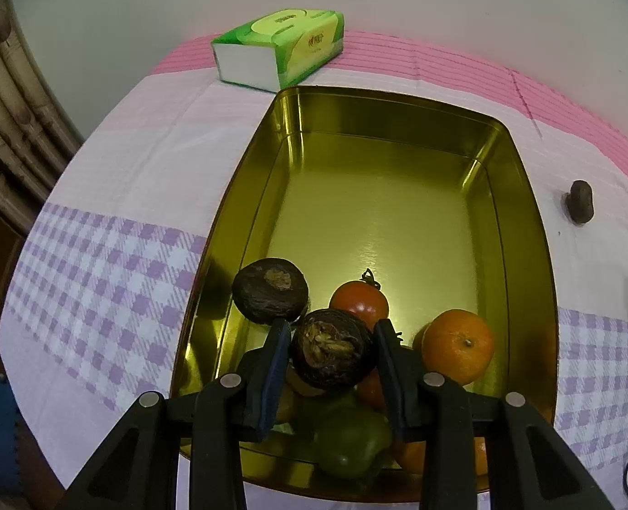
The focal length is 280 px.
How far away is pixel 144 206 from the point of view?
19.9 centimetres

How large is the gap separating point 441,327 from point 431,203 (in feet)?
0.314

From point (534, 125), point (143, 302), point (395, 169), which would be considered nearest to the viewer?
point (143, 302)

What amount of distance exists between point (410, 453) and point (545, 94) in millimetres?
483

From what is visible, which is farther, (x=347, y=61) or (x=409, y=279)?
(x=347, y=61)

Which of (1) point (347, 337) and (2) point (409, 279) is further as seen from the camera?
(2) point (409, 279)

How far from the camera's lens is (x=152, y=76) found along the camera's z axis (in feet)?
1.047

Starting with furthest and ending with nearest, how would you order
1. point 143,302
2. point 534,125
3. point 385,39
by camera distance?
point 385,39 → point 534,125 → point 143,302

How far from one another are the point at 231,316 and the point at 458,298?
0.444ft

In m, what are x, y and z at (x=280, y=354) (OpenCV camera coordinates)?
(-0.012, 0.036, 0.096)

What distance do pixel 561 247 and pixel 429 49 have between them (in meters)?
0.328

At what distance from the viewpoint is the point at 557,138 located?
22.1 cm

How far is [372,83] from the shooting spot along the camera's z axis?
26.0cm

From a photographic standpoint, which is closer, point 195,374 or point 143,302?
point 195,374

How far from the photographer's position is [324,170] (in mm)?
198

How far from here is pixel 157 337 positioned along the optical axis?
15.4 centimetres

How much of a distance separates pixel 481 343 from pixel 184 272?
17.8cm

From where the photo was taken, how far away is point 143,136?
0.244 m

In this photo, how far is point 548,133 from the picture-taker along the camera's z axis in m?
0.224

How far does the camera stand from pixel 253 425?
6.5cm

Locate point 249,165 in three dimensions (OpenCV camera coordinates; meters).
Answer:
(-0.038, -0.053, 0.157)

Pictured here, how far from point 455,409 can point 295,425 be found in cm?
9.8

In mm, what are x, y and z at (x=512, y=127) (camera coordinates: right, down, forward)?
(212, -140, 225)
